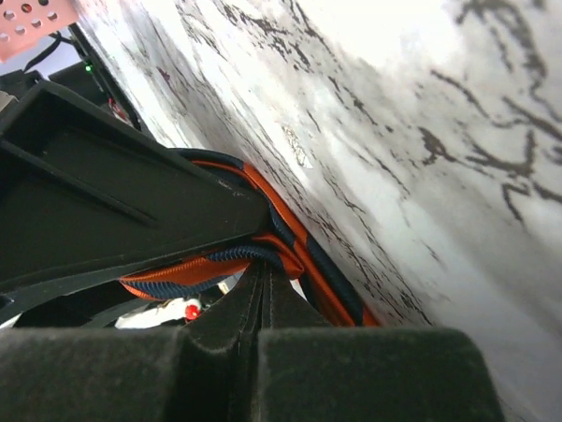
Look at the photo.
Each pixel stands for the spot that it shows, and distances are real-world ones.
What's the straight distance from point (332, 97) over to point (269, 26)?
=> approx. 0.019 m
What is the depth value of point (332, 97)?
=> approx. 0.062 m
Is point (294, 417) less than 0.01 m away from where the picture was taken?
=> nope
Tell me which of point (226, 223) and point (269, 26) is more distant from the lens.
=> point (226, 223)
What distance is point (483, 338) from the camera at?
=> approx. 0.062 m
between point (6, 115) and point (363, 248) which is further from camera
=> point (6, 115)
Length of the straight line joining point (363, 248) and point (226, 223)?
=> approx. 0.049 m
